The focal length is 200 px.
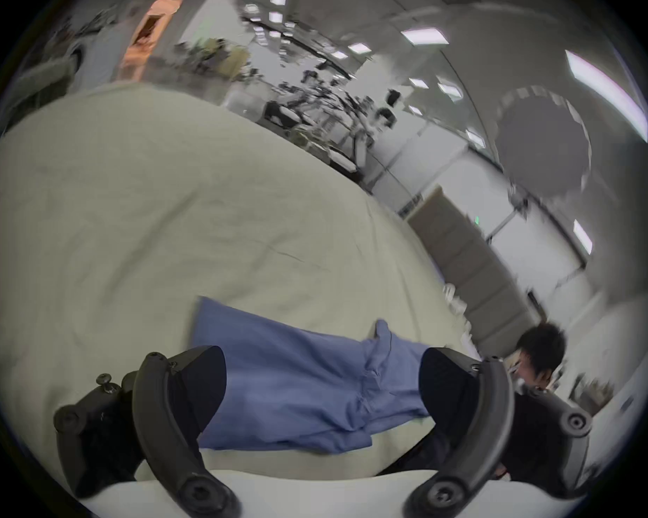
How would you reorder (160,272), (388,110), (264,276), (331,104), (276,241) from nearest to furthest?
(160,272)
(264,276)
(276,241)
(388,110)
(331,104)

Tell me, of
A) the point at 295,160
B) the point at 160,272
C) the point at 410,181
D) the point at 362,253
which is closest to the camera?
the point at 160,272

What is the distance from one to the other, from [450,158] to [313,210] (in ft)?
9.446

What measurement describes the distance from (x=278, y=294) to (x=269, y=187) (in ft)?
0.946

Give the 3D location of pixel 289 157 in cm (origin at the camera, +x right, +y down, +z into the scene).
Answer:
(-13.0, -38.7, 69.2)

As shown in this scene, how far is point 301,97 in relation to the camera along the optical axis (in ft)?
9.426

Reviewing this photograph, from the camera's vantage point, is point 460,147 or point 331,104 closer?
point 460,147

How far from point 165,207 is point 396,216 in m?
1.314

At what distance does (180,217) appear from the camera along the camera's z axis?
0.743 ft

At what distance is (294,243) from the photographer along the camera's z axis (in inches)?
14.16

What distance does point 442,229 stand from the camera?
1.132 meters

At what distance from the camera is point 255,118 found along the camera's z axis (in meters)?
2.809

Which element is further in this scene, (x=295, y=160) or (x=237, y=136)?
(x=295, y=160)

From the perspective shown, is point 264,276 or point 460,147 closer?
point 264,276

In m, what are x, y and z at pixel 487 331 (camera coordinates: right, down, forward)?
(0.824, 0.369, 0.739)

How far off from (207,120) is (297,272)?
62.6 cm

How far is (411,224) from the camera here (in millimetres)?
1352

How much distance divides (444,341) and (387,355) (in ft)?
1.279

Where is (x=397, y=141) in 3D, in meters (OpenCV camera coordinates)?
(1.426, -2.289, 3.268)

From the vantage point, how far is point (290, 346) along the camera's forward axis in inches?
8.26

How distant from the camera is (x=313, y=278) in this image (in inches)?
13.14

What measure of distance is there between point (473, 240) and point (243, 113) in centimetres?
380.0

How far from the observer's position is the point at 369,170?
3.757m
